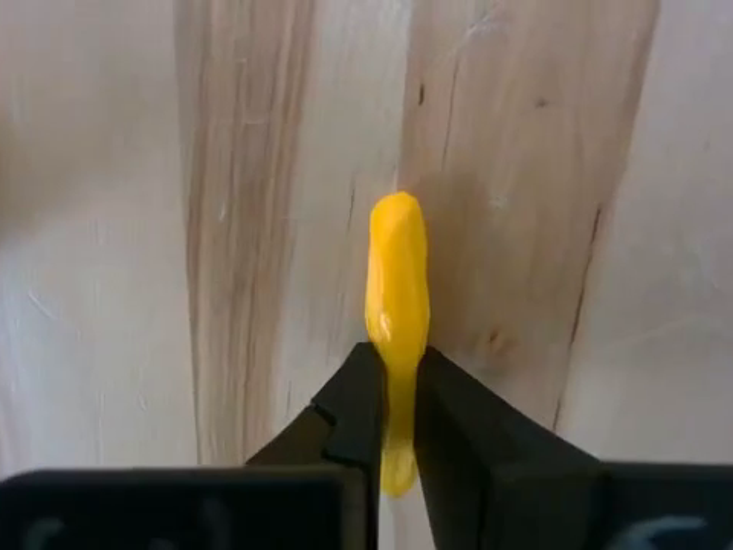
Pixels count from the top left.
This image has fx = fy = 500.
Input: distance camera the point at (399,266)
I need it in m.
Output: Roughly 0.100 m from the viewpoint.
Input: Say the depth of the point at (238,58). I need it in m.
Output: That's 0.101 m.
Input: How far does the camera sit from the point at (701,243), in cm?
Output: Approximately 10.8 cm.
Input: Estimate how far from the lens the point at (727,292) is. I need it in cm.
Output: 11.1 cm from the camera.
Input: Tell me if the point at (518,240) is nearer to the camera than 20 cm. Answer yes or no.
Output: Yes.
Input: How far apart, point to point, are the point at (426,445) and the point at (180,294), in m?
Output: That's roughly 0.069 m.
